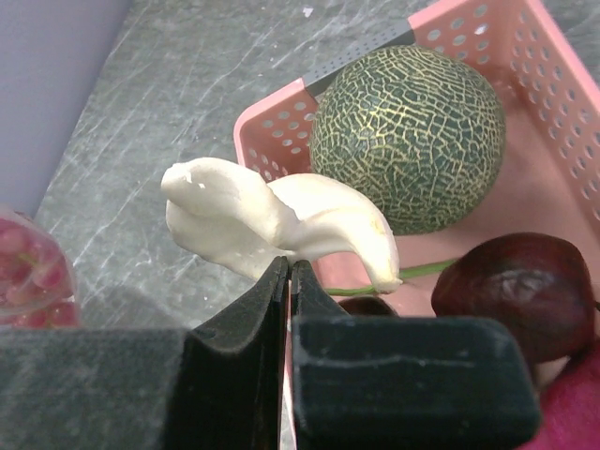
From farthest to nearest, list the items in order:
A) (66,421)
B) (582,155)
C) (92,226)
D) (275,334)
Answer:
(92,226), (582,155), (275,334), (66,421)

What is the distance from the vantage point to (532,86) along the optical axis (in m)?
0.240

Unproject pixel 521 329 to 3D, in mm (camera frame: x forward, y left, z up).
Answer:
(184, -108, -54)

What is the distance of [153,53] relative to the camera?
49.4cm

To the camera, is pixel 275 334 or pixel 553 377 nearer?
pixel 275 334

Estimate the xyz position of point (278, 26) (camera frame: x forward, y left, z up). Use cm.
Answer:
(40.2, 3.1, 21.5)

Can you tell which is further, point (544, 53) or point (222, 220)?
point (544, 53)

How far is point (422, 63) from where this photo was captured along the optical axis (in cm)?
19.0

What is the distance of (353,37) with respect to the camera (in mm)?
355

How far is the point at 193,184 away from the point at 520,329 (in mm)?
171

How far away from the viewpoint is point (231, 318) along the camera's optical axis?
8.6 cm

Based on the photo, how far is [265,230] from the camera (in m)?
0.125

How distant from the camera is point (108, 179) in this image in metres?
0.477

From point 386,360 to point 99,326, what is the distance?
47.6cm

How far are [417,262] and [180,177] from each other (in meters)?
0.205

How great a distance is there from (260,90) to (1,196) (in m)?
0.421

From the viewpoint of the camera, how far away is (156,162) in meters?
0.442

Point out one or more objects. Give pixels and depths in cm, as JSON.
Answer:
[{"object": "dark purple fruit", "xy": [526, 280], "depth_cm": 18.4}, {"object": "whitish bulb", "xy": [272, 220], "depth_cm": 12.3}]
